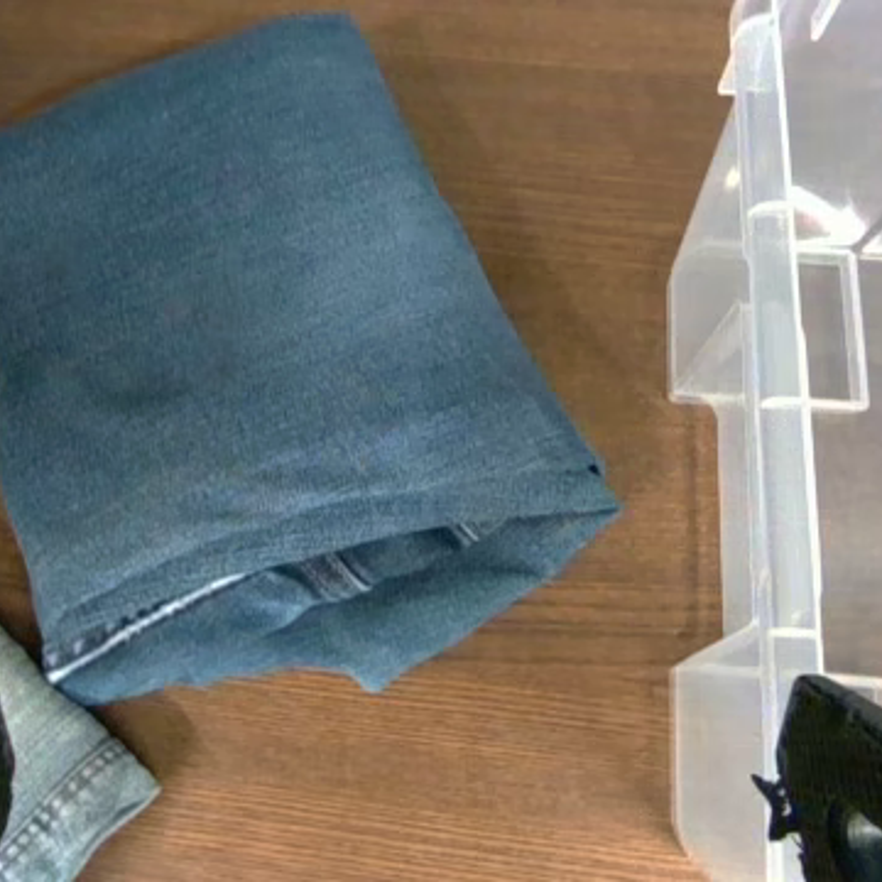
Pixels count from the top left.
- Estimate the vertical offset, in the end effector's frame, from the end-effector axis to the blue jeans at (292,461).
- Down by 0.046 metres
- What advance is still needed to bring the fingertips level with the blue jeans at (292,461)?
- Roughly 0.156 metres
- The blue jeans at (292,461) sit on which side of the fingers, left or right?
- Left
